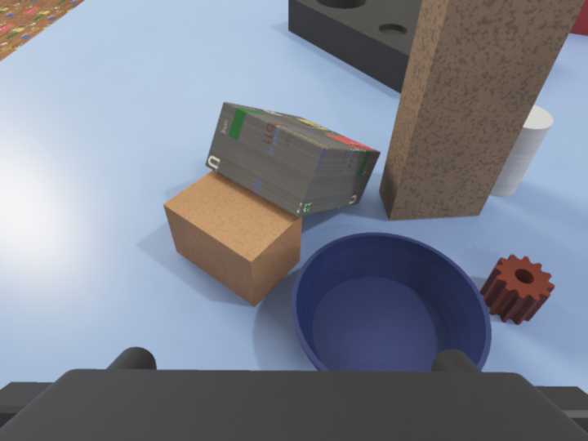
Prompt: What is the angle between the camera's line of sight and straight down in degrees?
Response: 44°

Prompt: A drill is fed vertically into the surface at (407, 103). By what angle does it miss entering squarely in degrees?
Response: 90°

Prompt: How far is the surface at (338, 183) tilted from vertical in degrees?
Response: 0°

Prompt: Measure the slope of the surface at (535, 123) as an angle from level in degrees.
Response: 0°

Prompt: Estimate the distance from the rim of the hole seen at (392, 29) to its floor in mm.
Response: 6 mm

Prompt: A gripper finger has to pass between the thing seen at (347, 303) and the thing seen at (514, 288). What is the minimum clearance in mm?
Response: 19 mm

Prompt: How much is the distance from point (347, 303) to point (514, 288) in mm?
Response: 83 mm

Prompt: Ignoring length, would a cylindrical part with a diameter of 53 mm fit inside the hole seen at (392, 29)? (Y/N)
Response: N

